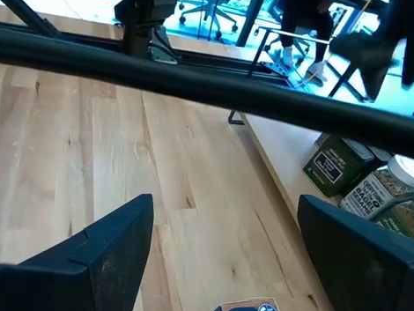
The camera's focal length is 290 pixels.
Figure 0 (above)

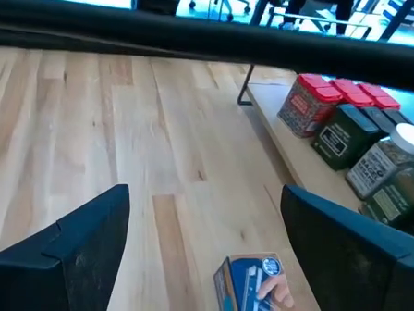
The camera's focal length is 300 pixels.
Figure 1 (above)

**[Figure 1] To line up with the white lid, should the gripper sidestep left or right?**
Right

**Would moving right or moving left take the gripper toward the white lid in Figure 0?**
Right

